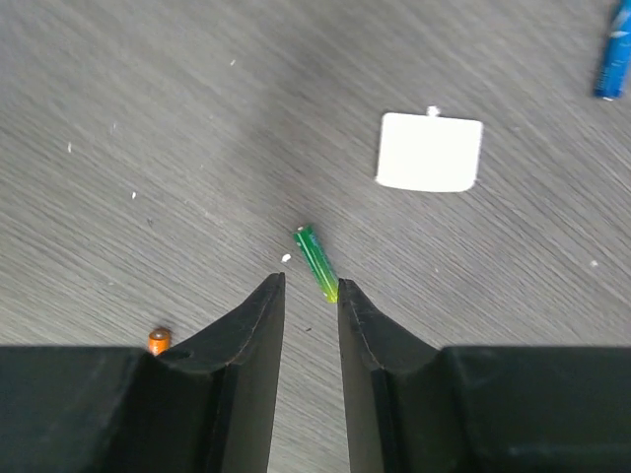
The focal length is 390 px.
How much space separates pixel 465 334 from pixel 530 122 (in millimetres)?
120

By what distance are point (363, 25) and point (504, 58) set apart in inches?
2.69

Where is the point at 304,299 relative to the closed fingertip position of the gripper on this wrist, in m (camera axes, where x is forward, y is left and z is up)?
(0.059, 0.004, -0.016)

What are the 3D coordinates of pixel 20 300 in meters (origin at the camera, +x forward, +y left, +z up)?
(0.197, 0.154, -0.033)

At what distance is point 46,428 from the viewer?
0.029 metres

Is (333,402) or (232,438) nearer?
(232,438)

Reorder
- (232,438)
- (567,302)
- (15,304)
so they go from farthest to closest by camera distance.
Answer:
(567,302) > (15,304) > (232,438)

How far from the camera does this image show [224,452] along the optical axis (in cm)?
6.5

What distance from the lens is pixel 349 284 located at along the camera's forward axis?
130 millimetres

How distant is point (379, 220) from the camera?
19.8 cm

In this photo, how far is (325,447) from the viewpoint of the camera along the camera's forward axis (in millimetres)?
241

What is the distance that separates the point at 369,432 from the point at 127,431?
41mm

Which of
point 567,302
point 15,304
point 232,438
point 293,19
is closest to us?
point 232,438

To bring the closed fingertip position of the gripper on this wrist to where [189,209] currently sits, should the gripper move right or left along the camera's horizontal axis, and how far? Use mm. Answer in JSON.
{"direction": "left", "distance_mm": 60}

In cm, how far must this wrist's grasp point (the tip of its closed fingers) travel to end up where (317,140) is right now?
7.2

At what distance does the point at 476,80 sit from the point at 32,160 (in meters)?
0.211

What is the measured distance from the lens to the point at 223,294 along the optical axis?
0.671 ft

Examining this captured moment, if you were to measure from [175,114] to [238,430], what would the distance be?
0.151 meters

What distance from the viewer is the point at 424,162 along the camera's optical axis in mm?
186

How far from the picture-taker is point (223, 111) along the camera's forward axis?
0.580 ft

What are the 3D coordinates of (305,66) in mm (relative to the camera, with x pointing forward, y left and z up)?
(173, 5, 77)

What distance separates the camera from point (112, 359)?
0.033 meters

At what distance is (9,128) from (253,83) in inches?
4.41

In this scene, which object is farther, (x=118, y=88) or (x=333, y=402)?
(x=333, y=402)

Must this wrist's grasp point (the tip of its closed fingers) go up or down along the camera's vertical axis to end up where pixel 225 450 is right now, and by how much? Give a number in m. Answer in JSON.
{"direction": "down", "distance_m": 0.019}

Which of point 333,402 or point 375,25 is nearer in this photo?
point 375,25

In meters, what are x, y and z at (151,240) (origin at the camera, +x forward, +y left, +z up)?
(0.193, 0.083, -0.002)
